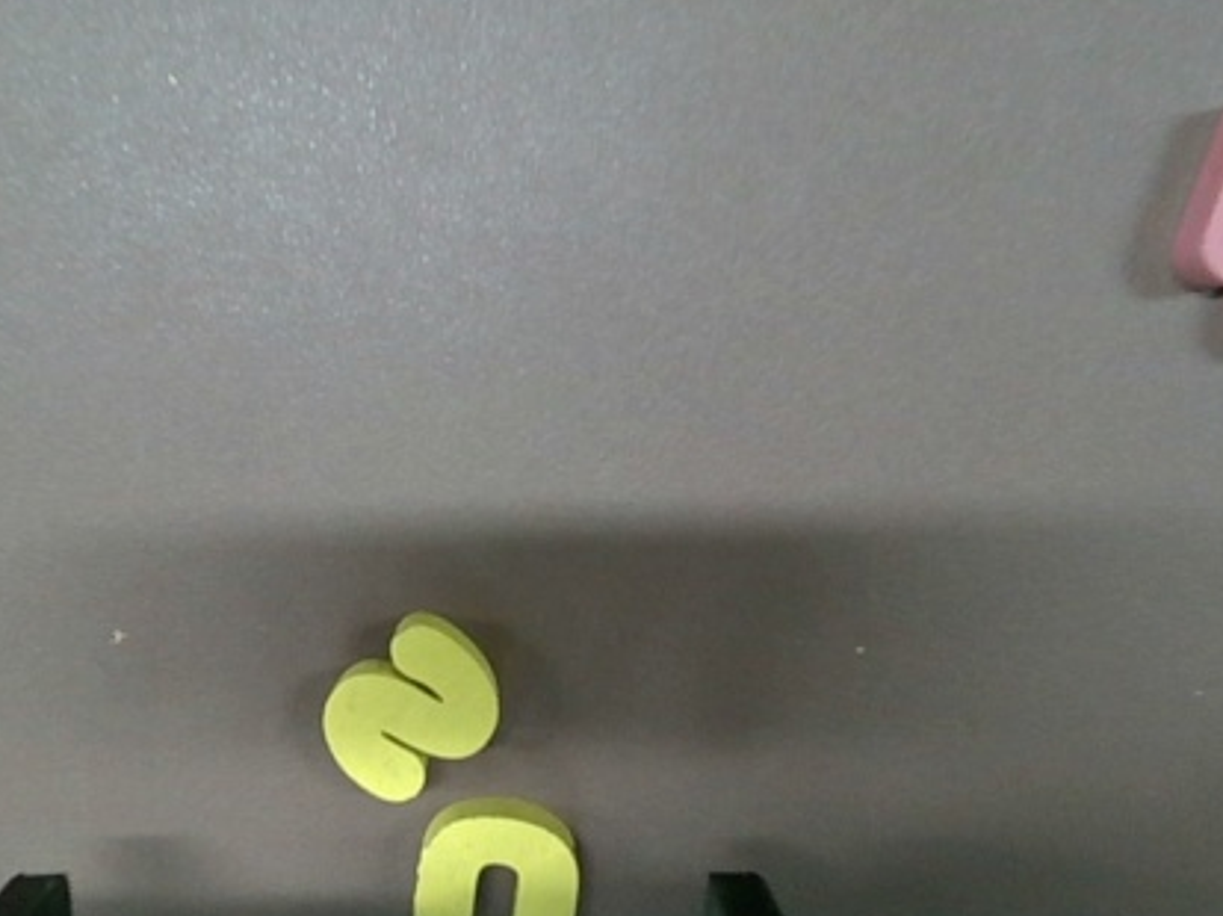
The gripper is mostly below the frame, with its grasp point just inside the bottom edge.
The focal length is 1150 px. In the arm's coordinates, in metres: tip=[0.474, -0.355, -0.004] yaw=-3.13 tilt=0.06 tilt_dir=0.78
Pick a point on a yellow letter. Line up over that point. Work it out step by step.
Yellow letter: pixel (482, 834)
Where the gripper would land: (393, 886)
Gap right in the image: about 0.014 m
Gap up in the image: about 0.011 m
Image right, in the arm's axes = (cos(yaw), sin(yaw)) = (cos(-3.13), sin(-3.13)) = (-1.000, -0.012)
Image up, in the arm's axes = (-sin(yaw), cos(yaw)) = (0.012, -1.000)
Move = gap right * image right + gap up * image up = 0.014 * (-1.000, -0.012) + 0.011 * (0.012, -1.000) = (-0.014, -0.011) m
Target = tip + move = (0.474, -0.355) + (-0.014, -0.011) = (0.460, -0.366) m
Distance to move = sqrt((-0.014)^2 + (-0.011)^2) = 0.018 m
Already lined up (within 0.02 m)? 0.018 < 0.02, so yes
